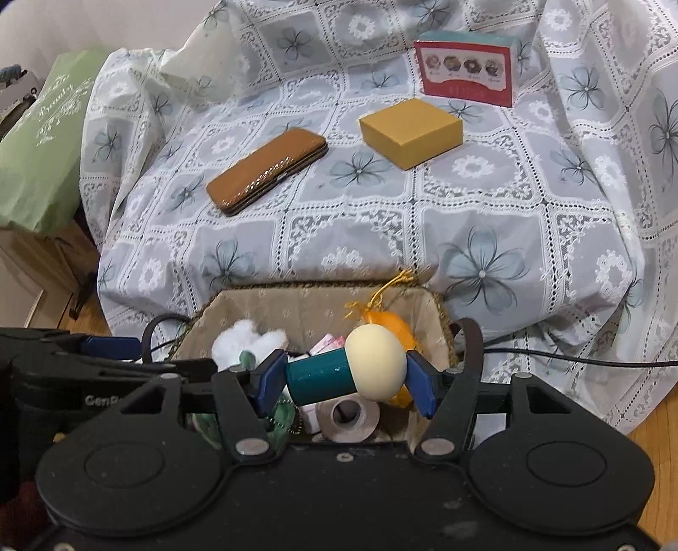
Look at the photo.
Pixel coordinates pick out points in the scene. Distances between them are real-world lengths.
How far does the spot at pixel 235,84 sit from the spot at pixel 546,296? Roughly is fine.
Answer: Approximately 65 centimetres
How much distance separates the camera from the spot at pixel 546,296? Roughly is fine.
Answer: Approximately 22 centimetres
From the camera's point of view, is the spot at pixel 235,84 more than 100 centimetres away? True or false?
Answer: False
